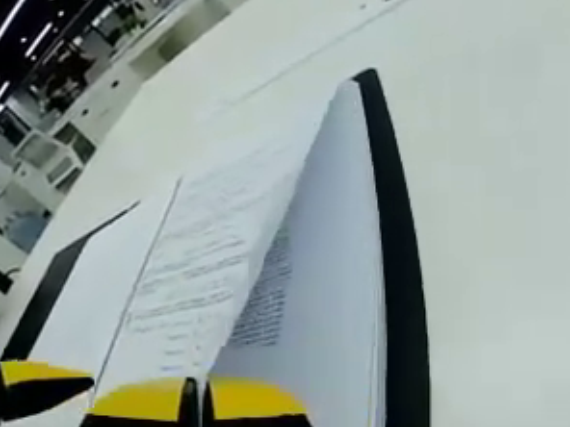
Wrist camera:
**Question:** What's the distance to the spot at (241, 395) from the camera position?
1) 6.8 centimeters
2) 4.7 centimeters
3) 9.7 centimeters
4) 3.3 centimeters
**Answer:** 3)

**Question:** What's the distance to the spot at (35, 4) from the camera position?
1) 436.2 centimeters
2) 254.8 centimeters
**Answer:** 1)

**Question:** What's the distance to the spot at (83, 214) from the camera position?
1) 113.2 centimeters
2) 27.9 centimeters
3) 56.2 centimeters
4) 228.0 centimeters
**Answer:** 3)

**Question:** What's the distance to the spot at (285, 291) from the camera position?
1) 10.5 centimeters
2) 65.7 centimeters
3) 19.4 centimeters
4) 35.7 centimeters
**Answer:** 3)

